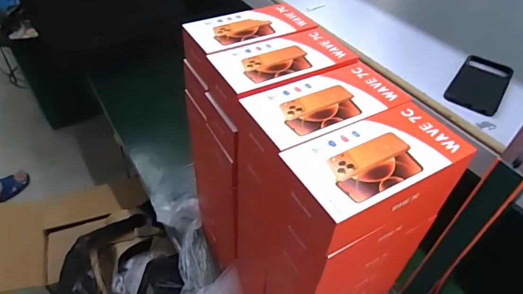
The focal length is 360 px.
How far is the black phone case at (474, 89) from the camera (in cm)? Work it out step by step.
Edges: (454, 76), (503, 96)
Actual size ≈ 9.1 cm
Apparent size = √((503 - 454)² + (96 - 76)²) = 53 px
Depth = focal length · actual size / apparent size = 360 · 9.1 / 53 = 61.8 cm
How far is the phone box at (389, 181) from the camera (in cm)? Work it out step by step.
Edges: (298, 213), (472, 145)
Actual size ≈ 19.1 cm
Apparent size = √((472 - 298)² + (213 - 145)²) = 187 px
Depth = focal length · actual size / apparent size = 360 · 19.1 / 187 = 36.8 cm
